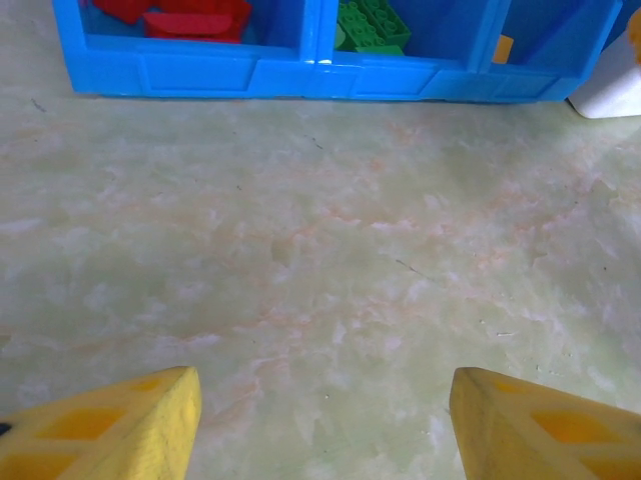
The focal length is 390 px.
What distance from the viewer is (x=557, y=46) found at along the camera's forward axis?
1.336 ft

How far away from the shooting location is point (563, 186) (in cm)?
40.0

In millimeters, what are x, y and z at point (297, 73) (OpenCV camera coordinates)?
(-16, -119, 281)

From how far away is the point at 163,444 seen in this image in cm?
7.5

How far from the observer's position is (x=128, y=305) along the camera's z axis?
0.720 ft

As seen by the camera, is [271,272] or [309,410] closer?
[309,410]

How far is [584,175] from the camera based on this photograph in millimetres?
421

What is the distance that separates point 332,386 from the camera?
237 mm

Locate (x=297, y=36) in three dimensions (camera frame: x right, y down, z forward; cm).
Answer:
(-1.5, -13.8, 26.5)

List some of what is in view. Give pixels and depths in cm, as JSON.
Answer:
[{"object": "table", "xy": [321, 250], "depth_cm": 27.5}]

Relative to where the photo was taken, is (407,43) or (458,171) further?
(407,43)

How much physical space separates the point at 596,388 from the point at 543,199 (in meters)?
0.17

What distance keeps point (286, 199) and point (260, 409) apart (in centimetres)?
14.0

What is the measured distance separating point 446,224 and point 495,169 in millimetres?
99

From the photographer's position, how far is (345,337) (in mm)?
253

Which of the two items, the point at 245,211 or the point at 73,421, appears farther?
the point at 245,211

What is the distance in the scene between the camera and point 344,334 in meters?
0.25

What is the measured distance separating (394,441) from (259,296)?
119 millimetres
